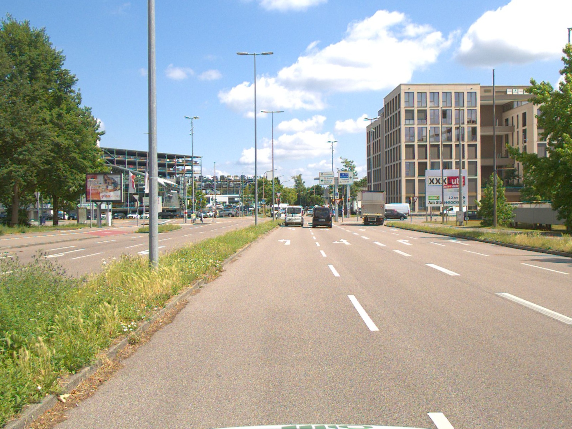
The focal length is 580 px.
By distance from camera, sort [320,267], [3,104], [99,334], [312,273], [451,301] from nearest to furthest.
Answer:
[99,334], [451,301], [312,273], [320,267], [3,104]

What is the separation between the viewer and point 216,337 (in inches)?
279

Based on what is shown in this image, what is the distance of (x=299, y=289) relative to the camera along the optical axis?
11288 mm

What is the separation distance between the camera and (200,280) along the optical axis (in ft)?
38.9

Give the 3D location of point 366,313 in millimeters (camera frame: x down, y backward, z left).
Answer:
(1416, -8668, -1209)

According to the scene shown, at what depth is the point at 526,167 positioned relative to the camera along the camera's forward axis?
1285 inches

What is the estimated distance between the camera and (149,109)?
11.8m

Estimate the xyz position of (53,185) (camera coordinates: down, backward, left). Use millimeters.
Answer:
(-3103, -64295, 25690)

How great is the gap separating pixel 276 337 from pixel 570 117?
28129mm

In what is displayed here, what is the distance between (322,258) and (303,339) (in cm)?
1185

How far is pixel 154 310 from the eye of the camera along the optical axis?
8069mm

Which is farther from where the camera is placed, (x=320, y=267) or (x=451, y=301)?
(x=320, y=267)

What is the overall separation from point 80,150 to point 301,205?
77.7 feet

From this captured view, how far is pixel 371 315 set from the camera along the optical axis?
27.9ft

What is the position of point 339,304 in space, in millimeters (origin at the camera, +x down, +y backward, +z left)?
(1420, -9569, -882)

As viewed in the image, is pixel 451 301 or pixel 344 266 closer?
pixel 451 301

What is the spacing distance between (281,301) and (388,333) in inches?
115

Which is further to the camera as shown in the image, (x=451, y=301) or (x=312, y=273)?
(x=312, y=273)

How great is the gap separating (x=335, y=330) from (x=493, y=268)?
31.2 ft

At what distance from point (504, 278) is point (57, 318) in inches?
395

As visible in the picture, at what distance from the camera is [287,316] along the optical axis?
857 cm

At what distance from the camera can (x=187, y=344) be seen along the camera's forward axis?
21.9ft

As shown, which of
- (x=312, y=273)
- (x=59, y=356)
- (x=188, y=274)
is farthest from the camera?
(x=312, y=273)
